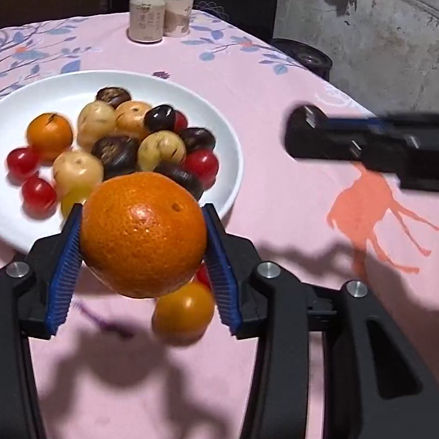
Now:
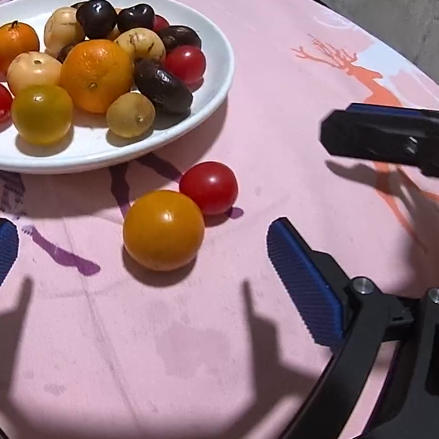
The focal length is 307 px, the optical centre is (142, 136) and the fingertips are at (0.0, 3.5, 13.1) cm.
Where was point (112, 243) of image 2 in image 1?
[144, 317]
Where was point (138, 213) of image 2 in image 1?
[167, 302]
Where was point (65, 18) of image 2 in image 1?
[97, 114]
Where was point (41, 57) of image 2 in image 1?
[81, 155]
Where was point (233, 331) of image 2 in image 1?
[232, 378]
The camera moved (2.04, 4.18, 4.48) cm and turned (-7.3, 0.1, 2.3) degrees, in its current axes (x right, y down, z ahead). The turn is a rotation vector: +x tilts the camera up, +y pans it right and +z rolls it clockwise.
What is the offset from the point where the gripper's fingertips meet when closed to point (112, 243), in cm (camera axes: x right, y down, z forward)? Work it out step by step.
Same point in image 1: (144, 317)
Lens distortion: too large to triangulate
Depth ≈ 15.0 cm
Right of the camera ≈ -1.5 cm
Down from the camera ≈ 5.5 cm
Offset = (right, down, depth) − fingertips = (-1.5, 5.5, 15.0) − (0.0, 3.5, 13.1) = (-1.5, 2.0, 1.9) cm
Between the fingers? no
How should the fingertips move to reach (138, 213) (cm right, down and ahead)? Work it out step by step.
Same point in image 1: (167, 302)
Lens distortion: too large to triangulate
Depth ≈ 12.7 cm
Right of the camera = (x − centre x) × depth ÷ focal length = (138 − 142) × 12.7 ÷ 307 = -0.2 cm
Down from the camera = (y − centre y) × depth ÷ focal length = (213 − 136) × 12.7 ÷ 307 = 3.2 cm
Offset = (right, down, depth) − fingertips = (-0.2, 3.2, 12.7) − (0.0, 3.5, 13.1) = (-0.2, -0.3, -0.4) cm
Between the fingers? yes
